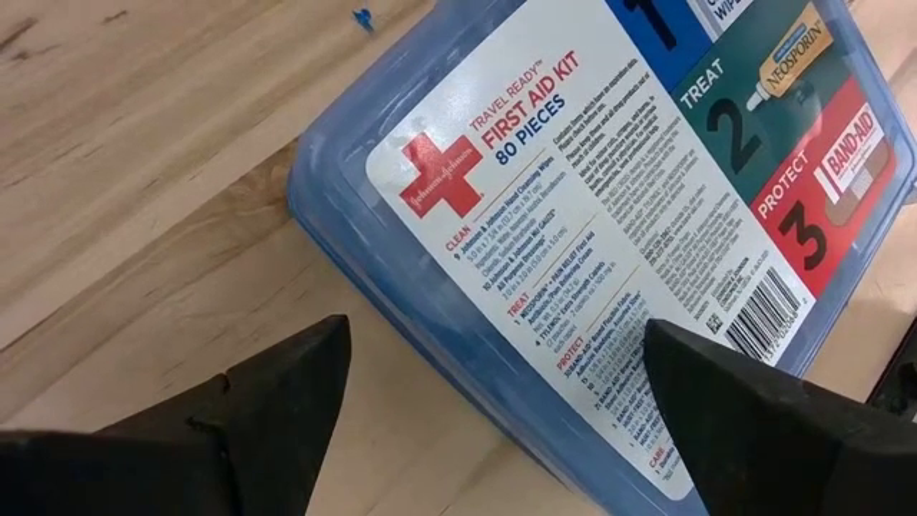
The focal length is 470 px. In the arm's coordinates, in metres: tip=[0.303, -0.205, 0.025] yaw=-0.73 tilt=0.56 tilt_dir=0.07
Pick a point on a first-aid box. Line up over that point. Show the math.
First-aid box: pixel (602, 245)
Going straight down, the gripper lands at: (504, 342)
Gap right in the picture ≈ 0.017 m
Gap up in the picture ≈ 0.022 m
Picture right, in the arm's axes = (cos(yaw), sin(yaw)) = (cos(-0.73), sin(-0.73)) = (0.745, -0.667)
Picture up, in the arm's axes = (-sin(yaw), cos(yaw)) = (0.667, 0.745)
Move = gap right · picture right + gap up · picture up = 0.017 · (0.745, -0.667) + 0.022 · (0.667, 0.745) = (0.027, 0.005) m
New position = tip + move = (0.303, -0.205) + (0.027, 0.005) = (0.330, -0.200) m
Length of the move = √(0.027² + 0.005²) = 0.027 m
Lined up already (within 0.02 m)? 0.027 ≥ 0.02, so no
